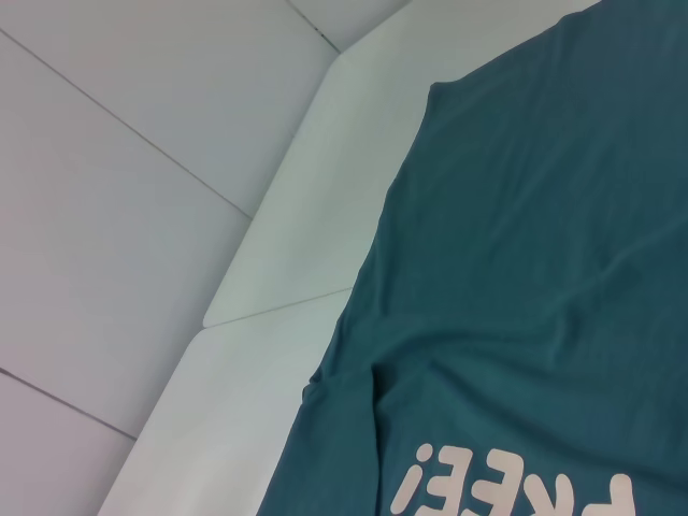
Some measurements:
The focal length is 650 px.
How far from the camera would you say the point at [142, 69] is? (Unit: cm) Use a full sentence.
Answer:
The point at [142, 69] has a depth from the camera of 97.6 centimeters.
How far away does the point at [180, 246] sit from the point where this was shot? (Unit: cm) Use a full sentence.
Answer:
The camera is separated from the point at [180, 246] by 97.7 centimeters.
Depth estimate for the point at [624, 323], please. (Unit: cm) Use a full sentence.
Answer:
The range from the camera to the point at [624, 323] is 38.3 centimeters.
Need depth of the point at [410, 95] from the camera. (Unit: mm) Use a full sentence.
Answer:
The camera sees the point at [410, 95] at a depth of 843 millimeters.
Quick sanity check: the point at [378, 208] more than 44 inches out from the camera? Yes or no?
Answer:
no
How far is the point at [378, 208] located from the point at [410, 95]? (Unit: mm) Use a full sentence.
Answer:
The distance separating the point at [378, 208] and the point at [410, 95] is roughly 203 millimeters.
